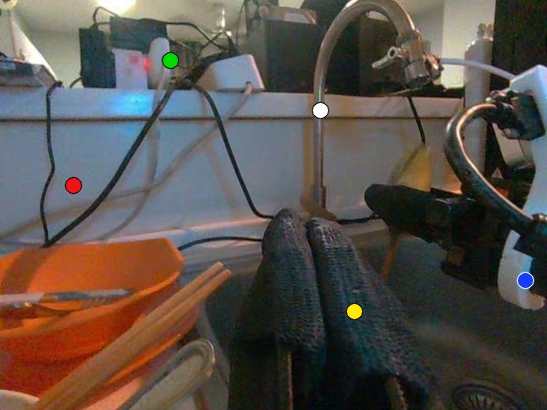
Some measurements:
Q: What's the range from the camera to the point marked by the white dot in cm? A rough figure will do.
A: 51
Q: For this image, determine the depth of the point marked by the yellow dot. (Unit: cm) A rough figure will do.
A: 6
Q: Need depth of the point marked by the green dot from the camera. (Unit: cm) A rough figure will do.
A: 44
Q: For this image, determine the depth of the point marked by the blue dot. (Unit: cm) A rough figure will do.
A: 17
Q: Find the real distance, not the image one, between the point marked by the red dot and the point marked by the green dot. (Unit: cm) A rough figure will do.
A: 20
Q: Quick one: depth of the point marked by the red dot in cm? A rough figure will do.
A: 42
